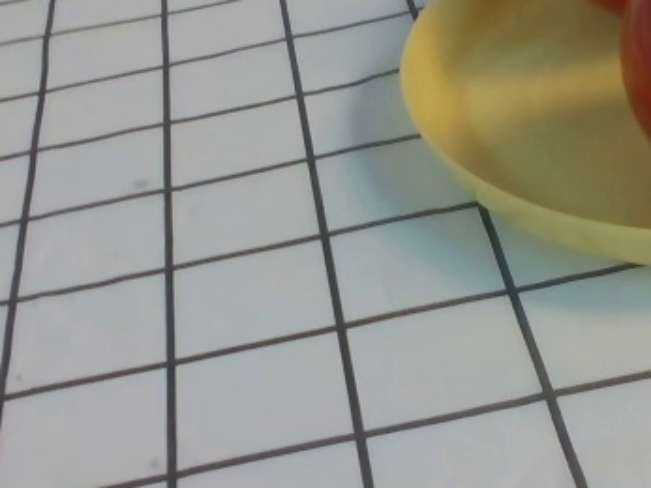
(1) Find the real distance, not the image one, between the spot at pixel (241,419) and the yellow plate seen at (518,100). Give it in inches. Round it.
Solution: 6 in.
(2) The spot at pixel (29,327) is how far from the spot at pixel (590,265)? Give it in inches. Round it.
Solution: 6 in.
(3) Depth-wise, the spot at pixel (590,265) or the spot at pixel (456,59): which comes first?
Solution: The spot at pixel (590,265).
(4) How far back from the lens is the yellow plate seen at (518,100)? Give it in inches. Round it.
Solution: 14 in.
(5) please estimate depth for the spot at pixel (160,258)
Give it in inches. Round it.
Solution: 14 in.
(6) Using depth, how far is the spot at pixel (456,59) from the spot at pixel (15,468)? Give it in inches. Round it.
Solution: 8 in.
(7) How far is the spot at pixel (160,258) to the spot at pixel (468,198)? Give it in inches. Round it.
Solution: 4 in.
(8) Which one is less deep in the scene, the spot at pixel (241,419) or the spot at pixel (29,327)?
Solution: The spot at pixel (241,419).
